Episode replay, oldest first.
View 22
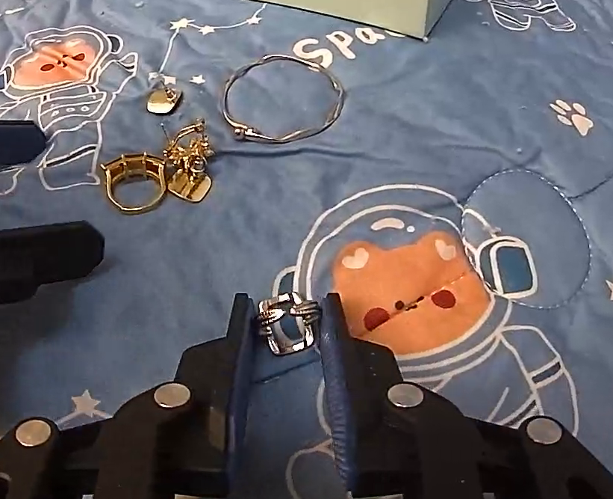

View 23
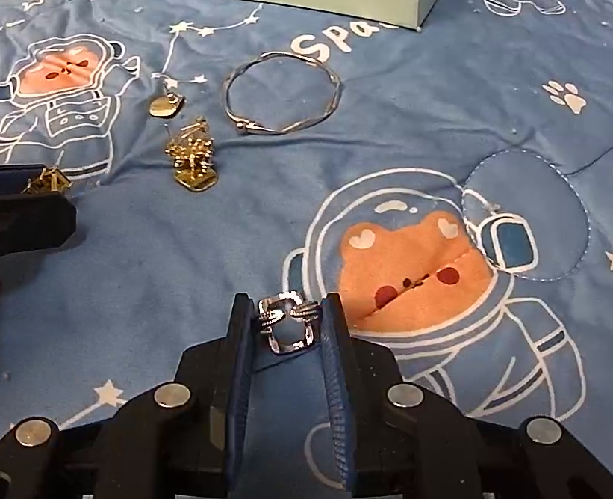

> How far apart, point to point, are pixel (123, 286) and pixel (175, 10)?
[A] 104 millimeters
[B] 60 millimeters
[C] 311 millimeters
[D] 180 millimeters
D
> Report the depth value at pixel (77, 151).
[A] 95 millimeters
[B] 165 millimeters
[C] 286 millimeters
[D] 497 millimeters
B
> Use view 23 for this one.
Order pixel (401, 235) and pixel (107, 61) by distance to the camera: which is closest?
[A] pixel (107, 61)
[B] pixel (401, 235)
B
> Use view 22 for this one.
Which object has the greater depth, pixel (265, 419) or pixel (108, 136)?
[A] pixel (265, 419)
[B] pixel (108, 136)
B
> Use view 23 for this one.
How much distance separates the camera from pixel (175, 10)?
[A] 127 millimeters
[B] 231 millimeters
B
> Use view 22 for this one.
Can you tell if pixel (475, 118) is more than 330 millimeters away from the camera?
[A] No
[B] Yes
A
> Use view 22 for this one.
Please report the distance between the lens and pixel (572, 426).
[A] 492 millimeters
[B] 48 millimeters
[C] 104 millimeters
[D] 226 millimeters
C
